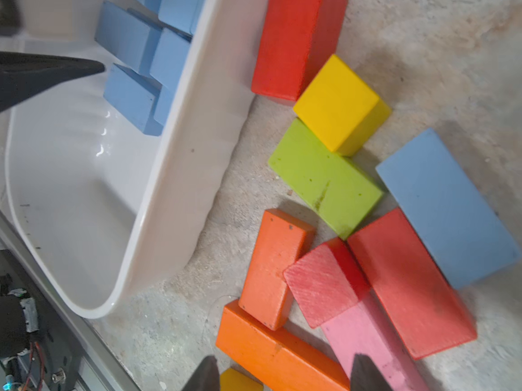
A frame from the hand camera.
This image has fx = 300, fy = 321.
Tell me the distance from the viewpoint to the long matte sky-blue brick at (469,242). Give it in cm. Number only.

12.6

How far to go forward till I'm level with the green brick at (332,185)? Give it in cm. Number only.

7.9

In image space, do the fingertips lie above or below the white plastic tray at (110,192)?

below

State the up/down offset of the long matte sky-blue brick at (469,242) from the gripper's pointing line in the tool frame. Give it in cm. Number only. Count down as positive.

-1.5

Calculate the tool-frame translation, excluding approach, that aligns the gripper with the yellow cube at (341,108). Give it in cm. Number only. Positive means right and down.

[2.4, -6.0]

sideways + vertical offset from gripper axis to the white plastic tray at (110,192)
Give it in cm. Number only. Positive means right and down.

[-15.6, 2.9]

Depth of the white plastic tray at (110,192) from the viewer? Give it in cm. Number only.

26.8

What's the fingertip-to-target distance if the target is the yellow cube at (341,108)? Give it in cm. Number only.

10.0

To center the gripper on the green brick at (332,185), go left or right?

right

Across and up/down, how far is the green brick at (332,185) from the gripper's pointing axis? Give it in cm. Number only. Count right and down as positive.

[2.3, -2.3]

